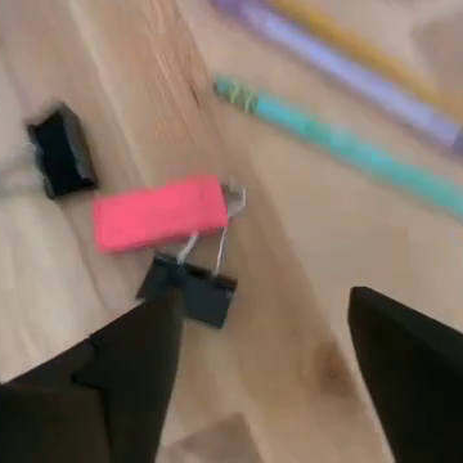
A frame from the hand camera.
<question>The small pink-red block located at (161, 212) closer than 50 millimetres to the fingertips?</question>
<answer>no</answer>
